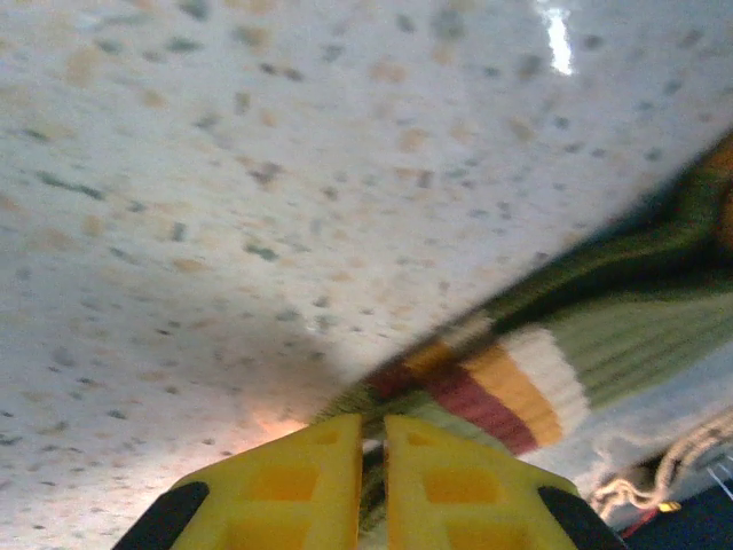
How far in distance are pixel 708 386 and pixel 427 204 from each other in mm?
215

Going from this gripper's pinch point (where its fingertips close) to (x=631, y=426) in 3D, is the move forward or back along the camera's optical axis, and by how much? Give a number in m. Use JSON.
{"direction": "forward", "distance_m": 0.122}

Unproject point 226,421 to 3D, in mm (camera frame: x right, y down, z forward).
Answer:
(-30, 31, 94)

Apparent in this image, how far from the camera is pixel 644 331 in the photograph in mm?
104

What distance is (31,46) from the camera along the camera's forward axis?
0.130 ft

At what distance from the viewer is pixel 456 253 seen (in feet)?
0.260

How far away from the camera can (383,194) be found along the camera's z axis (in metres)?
0.065

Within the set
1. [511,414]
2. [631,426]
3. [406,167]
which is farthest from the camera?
[631,426]

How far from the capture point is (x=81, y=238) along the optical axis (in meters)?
0.054

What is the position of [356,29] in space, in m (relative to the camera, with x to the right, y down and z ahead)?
(-0.001, -0.026, 0.048)

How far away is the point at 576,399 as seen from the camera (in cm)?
11.7

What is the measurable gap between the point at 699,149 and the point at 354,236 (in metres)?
0.066

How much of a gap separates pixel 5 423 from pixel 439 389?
79 mm

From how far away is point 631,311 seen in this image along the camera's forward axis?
96 millimetres

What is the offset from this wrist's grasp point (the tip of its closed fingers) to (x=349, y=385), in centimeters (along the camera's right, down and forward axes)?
(-0.5, -0.9, 0.6)

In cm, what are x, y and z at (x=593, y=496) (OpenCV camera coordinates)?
(16.3, 15.9, 31.5)

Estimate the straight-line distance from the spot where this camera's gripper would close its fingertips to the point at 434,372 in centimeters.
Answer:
1.9

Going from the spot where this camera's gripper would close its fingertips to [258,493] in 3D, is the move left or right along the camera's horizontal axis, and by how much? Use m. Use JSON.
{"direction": "left", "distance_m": 0.018}

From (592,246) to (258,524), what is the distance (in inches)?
3.09

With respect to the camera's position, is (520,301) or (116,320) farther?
(520,301)

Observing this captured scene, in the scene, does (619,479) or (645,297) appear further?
(619,479)

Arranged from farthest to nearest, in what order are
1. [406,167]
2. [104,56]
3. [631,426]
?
1. [631,426]
2. [406,167]
3. [104,56]

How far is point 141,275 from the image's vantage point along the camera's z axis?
2.39 inches

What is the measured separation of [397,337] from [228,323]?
0.115 ft

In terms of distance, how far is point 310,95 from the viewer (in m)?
0.051

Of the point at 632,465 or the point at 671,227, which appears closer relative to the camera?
the point at 671,227

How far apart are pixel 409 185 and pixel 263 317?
3.2cm
